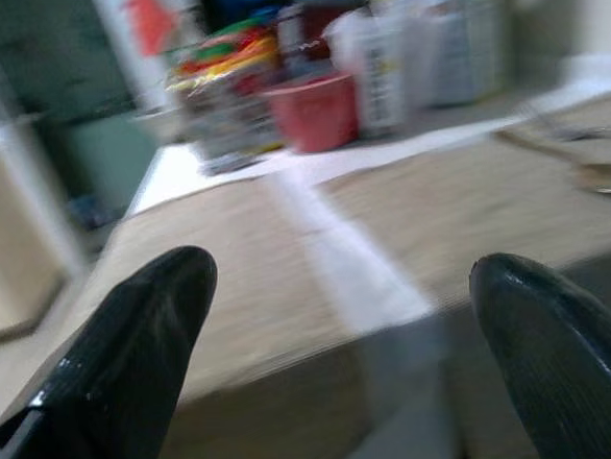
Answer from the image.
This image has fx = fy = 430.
The distance between the camera and the surface at (357,199) comes out to 367 mm.
Of the surface at (547,404) and the surface at (238,101), the one with the larger depth is the surface at (238,101).
The distance of the surface at (547,404) from the surface at (247,77) is about 551 mm.
The surface at (213,37) is more remote from the camera than the surface at (275,230) by 305 mm.
